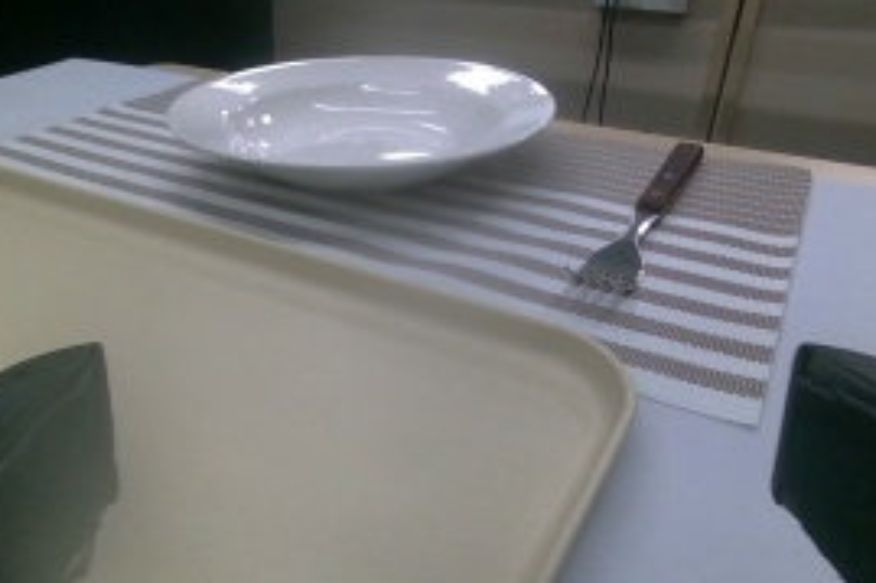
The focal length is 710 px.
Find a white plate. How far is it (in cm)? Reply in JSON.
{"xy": [353, 122], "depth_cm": 44.7}
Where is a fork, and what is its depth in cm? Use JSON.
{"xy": [613, 268], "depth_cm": 29.3}
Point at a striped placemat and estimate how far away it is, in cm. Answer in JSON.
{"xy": [483, 232], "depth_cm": 32.5}
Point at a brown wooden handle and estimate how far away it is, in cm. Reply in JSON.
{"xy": [672, 180], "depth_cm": 35.7}
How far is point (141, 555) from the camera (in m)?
0.171
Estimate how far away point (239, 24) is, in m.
1.360
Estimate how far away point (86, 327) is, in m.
0.259
